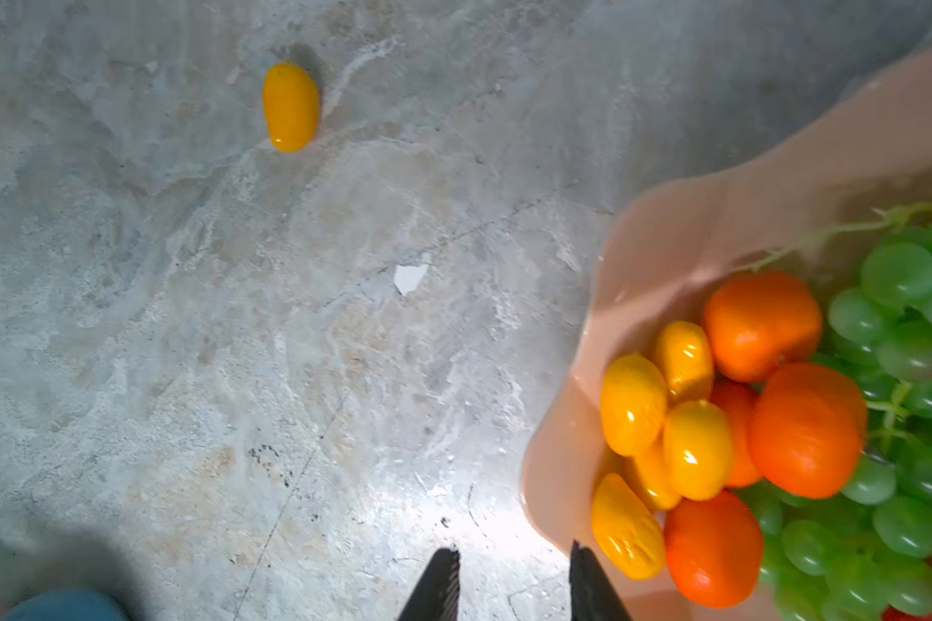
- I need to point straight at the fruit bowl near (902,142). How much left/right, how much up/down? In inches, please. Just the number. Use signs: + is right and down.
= [5.1, -3.0]
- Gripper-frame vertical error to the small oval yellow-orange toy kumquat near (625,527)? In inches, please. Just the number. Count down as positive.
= 1.9
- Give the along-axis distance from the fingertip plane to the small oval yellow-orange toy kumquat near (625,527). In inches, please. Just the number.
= 2.1
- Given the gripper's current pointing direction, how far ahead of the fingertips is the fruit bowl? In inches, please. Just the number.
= 3.4
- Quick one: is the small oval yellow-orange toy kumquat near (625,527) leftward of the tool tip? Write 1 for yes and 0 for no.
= 0
